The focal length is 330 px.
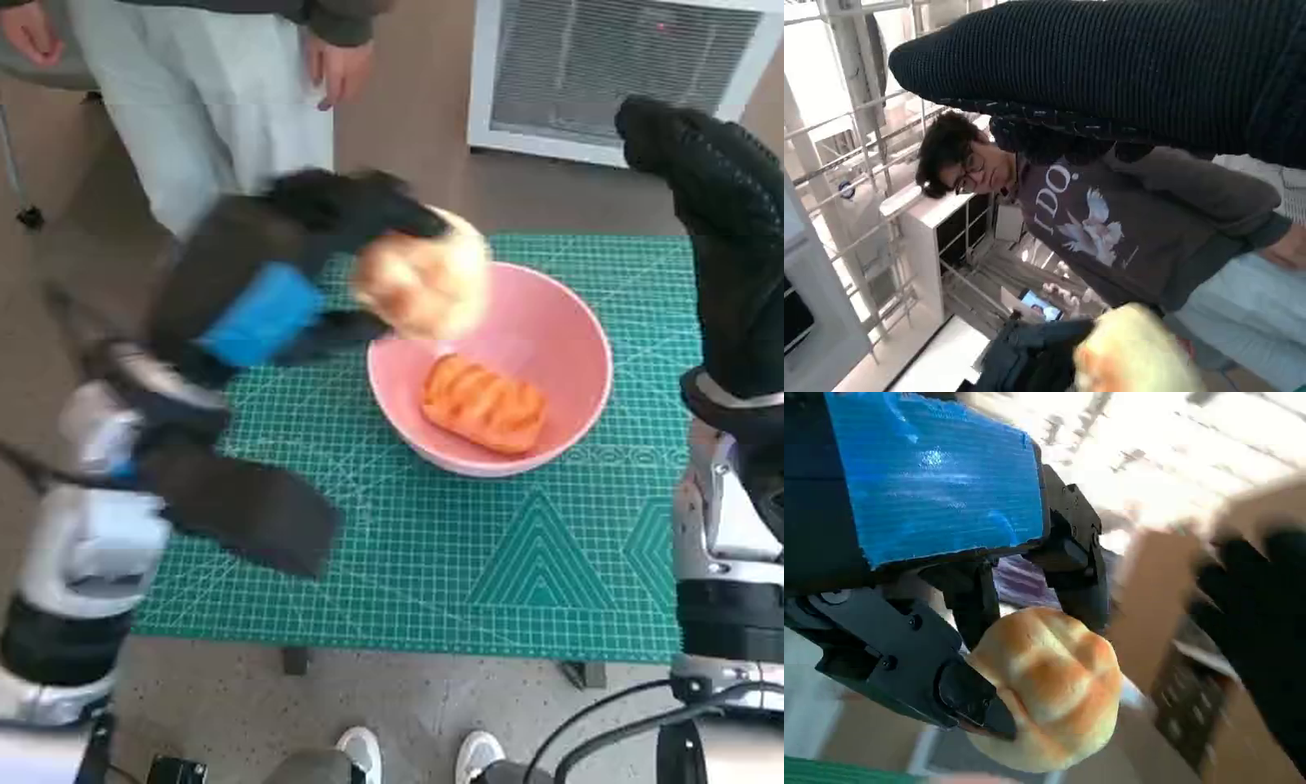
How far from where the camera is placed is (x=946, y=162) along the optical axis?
2.420ft
